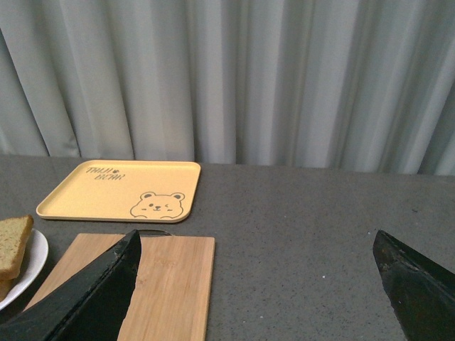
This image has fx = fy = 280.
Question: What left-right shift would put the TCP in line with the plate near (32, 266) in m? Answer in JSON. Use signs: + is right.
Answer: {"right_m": -0.299}

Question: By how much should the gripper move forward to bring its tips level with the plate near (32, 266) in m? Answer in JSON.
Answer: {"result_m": 0.215}

